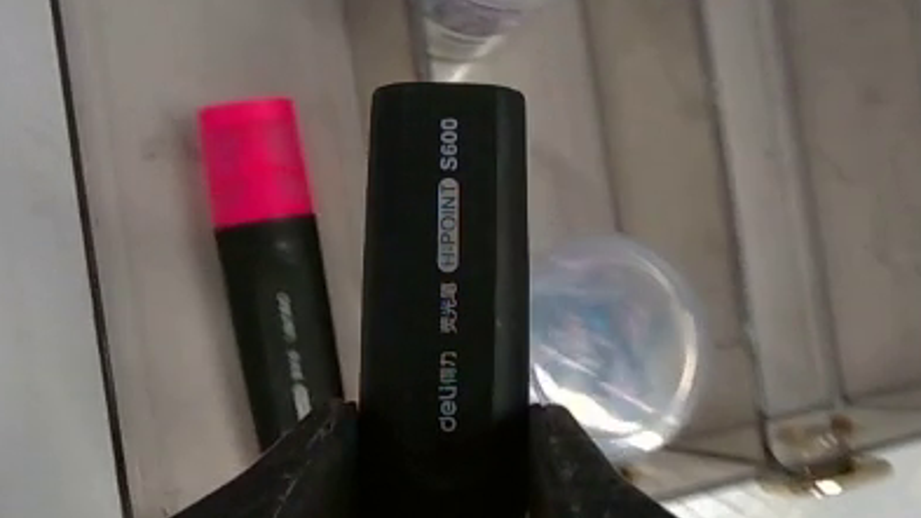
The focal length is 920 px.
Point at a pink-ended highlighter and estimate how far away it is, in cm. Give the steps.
Pixel: (251, 144)
Edges: (227, 277), (319, 261)
Span in pixels = √((319 − 227)² + (277 − 261)²) = 93 px
Actual span ≈ 2.4 cm
Distance = focal length × actual span ÷ span in pixels = 920 × 2.4 ÷ 93 = 23.7 cm
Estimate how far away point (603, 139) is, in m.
0.294
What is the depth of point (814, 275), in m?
0.321
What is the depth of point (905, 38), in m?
0.274
